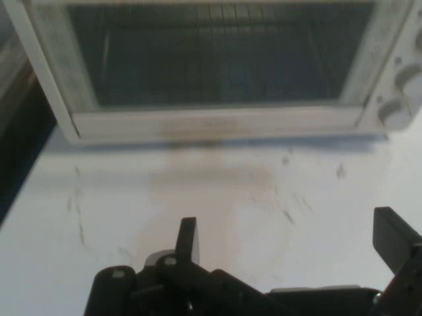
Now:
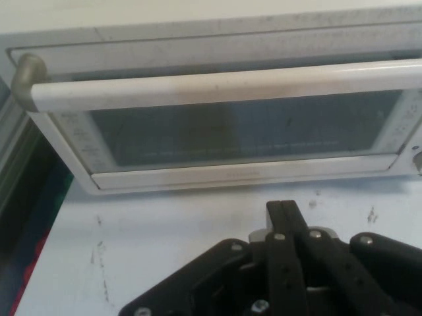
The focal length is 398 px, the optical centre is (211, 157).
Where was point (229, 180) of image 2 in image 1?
[207, 131]
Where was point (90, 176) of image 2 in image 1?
[71, 117]
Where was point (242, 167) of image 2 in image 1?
[220, 115]
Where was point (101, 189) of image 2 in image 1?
[80, 136]
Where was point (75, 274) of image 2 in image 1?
[50, 217]
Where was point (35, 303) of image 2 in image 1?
[8, 244]
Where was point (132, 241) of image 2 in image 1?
[109, 188]
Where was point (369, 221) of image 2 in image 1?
[338, 174]
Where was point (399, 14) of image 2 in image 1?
out of view
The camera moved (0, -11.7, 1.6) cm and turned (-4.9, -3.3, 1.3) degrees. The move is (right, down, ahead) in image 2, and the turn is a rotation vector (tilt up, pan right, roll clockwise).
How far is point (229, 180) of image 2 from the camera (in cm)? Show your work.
Match in image 1: (207, 131)
Lens distortion: small
With the camera's turn undone = (207, 131) rotated by (4.9, 3.3, -1.3) degrees = (229, 96)
Disparity in y = 96 − 180 = -84 px
Pixels from centre = 96 − 157 = -61 px
Depth = (focal length × move down − pixels from centre × move ahead) ÷ disparity = (398 × (-11.7) − (-61) × 1.6) ÷ (-84) = (-4656.6 − (-97.6)) ÷ (-84) = -4559 ÷ (-84) = 54.3 cm
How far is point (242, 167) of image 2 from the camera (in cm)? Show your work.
Match in image 1: (220, 115)
Lens distortion: small
With the camera's turn undone = (220, 115) rotated by (4.9, 3.3, -1.3) degrees = (242, 80)
Disparity in y = 80 − 167 = -87 px
Pixels from centre = 80 − 157 = -77 px
Depth = (focal length × move down − pixels from centre × move ahead) ÷ disparity = (398 × (-11.7) − (-77) × 1.6) ÷ (-87) = (-4656.6 − (-123.2)) ÷ (-87) = -4533.4 ÷ (-87) = 52.1 cm
